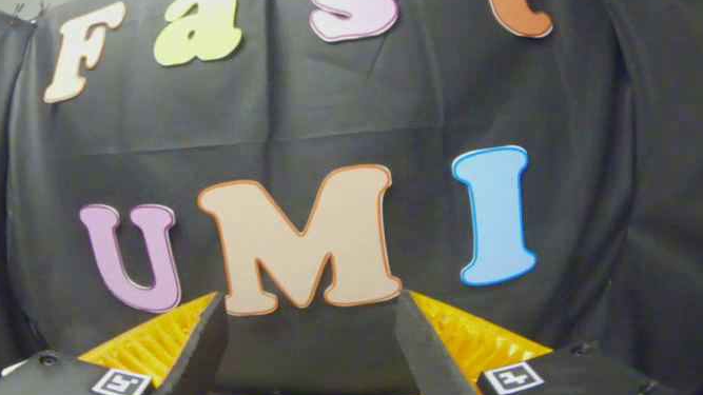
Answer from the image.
Is point x=253, y=320 nearer to the point the photo was taken from than point x=154, y=382? Answer in JSON.
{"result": false}

depth from camera for point x=72, y=101
(Unit: mm) No need to be exact. Answer in JSON.
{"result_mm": 628}

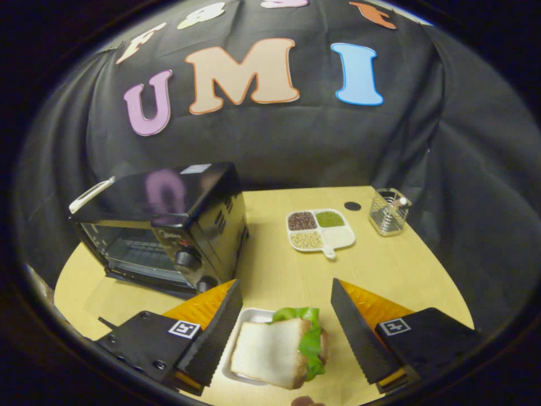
Is point x=289, y=164 nearer to the point the photo was taken from than point x=330, y=252? Answer in JSON.
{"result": false}

depth from camera for point x=207, y=281
(Unit: mm) No need to be exact. Answer in JSON.
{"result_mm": 230}

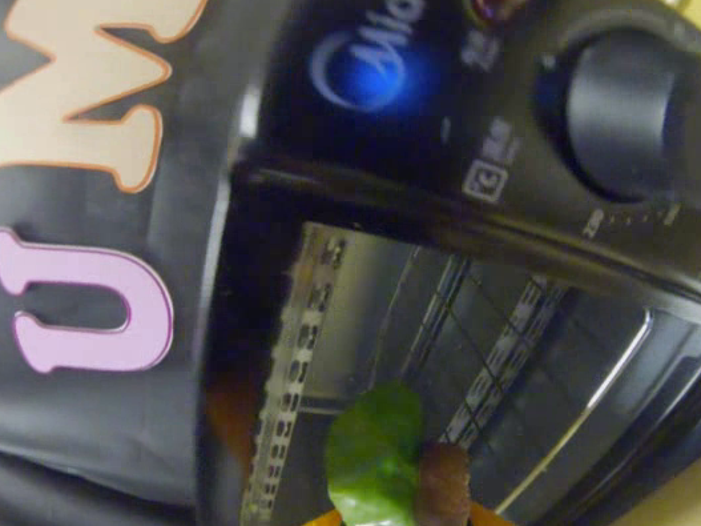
Is point x=258, y=51 nearer to the point the photo was taken from than point x=145, y=231? Answer in JSON.
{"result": true}

depth from camera for point x=57, y=316
(Unit: mm) No need to be exact. Answer in JSON.
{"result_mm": 574}

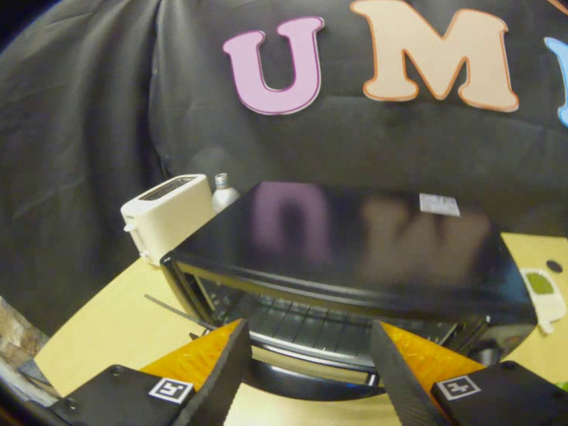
Is point x=281, y=223 nearer to the point the photo was taken from than point x=107, y=154? Answer in JSON.
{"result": true}

depth from camera for point x=469, y=309
(Unit: mm) No need to be exact. Answer in JSON.
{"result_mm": 123}

